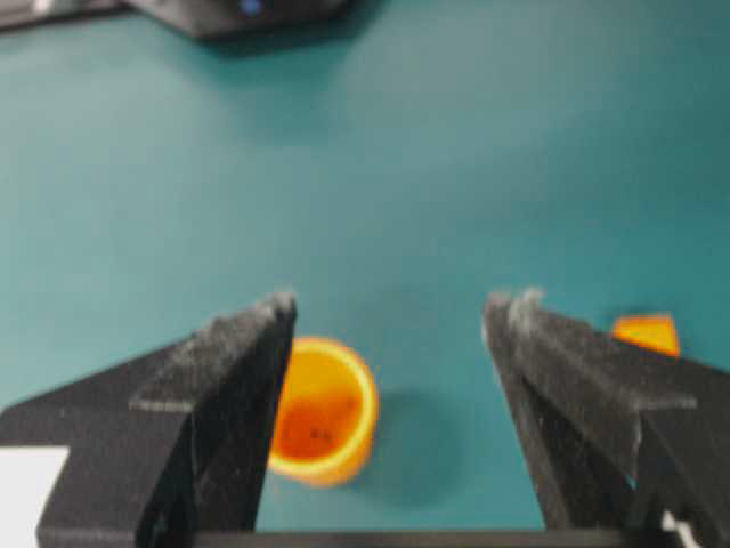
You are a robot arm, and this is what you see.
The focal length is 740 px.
Operator: I need to know which is nearer the camera, the surface at (654, 57) or the surface at (434, 323).
Robot: surface at (434, 323)
Operator: In the actual world, the surface at (434, 323) is how far from the surface at (428, 466) (inches)? Roughly is fine. Number only.
Robot: 3
Operator: Roughly how far is the surface at (256, 389) from the surface at (508, 74) in the actual scene (inches)? Roughly is fine. Number only.
Robot: 15
